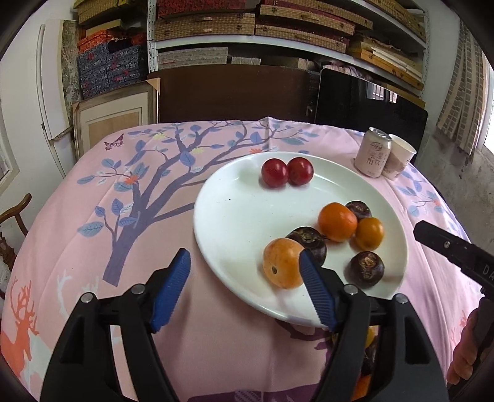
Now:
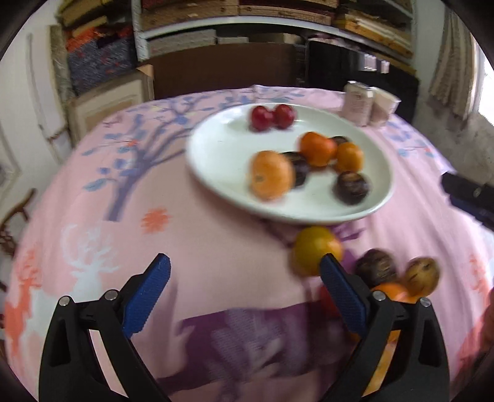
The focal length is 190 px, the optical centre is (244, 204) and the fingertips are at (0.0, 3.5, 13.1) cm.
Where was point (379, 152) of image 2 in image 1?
[396, 223]
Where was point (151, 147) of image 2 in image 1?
[152, 191]
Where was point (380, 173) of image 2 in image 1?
[395, 246]
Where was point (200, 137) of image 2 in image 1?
[206, 192]
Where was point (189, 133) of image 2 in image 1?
[194, 180]
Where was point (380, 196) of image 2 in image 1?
[394, 279]
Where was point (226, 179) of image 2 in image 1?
[235, 257]
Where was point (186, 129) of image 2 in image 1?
[192, 173]
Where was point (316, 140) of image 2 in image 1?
[338, 214]
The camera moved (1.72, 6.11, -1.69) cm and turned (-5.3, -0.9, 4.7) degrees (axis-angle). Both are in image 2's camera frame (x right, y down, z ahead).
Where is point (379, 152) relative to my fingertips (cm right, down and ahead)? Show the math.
In image 1: (396, 223)
Lens distortion: too large to triangulate
Depth ~ 20.5 cm
Right of the camera ~ 18.5 cm
Down from the camera ~ -7.0 cm
From the fingertips = (right, down, depth) - fingertips = (18.5, -7.0, 20.5) - (0.0, 3.5, 13.1) = (18.5, -10.5, 7.4) cm
Between the fingers? no
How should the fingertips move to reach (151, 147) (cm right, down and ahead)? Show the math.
In image 1: (152, 191)
Lens distortion: too large to triangulate
Depth ~ 27.2 cm
Right of the camera ~ -15.1 cm
Down from the camera ~ -9.2 cm
From the fingertips = (right, down, depth) - fingertips = (-15.1, -9.2, 27.2) - (0.0, 3.5, 13.1) = (-15.1, -12.7, 14.1) cm
Between the fingers? no
